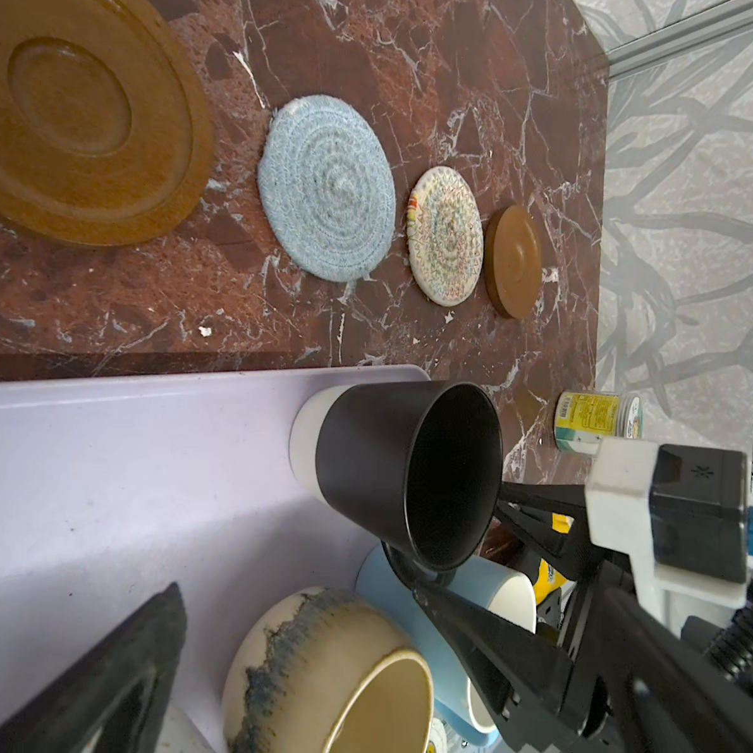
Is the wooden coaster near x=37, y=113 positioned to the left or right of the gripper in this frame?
Left.
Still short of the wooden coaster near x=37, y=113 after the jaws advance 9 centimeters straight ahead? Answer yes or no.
Yes.
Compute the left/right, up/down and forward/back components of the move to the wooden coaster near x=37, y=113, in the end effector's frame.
Left: 13.3 centimeters, up: 9.7 centimeters and forward: 12.9 centimeters.
